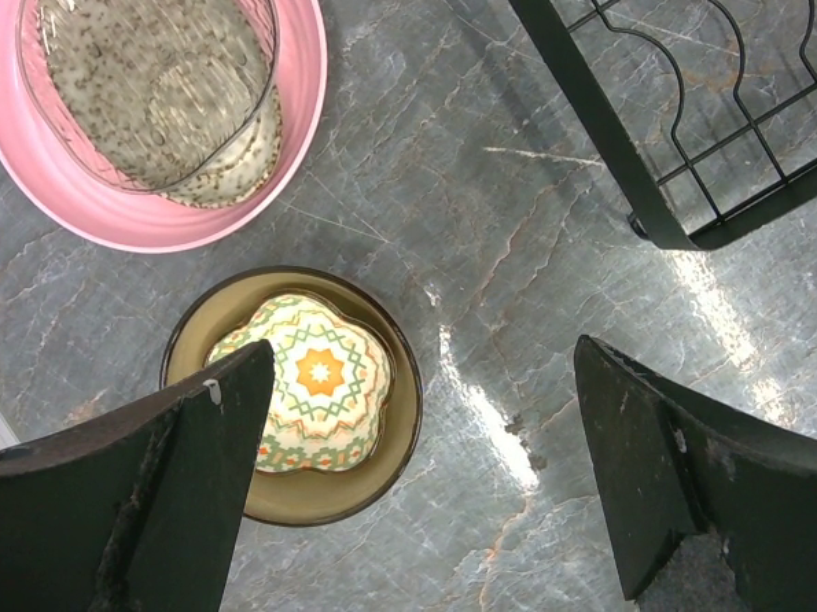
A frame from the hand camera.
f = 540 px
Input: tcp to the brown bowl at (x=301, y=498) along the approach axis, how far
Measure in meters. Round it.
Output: 0.01 m.
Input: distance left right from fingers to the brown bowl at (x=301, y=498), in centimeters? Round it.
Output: Roughly 6 cm left for the brown bowl at (x=301, y=498).
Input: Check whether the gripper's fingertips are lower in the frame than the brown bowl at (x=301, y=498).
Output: No.
